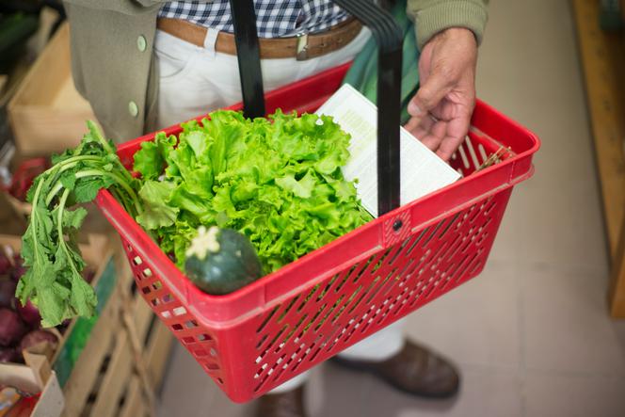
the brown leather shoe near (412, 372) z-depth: 8.1 ft.
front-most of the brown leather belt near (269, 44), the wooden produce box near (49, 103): The brown leather belt.
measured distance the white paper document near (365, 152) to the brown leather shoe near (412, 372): 3.2 ft.
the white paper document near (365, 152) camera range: 5.3 ft.
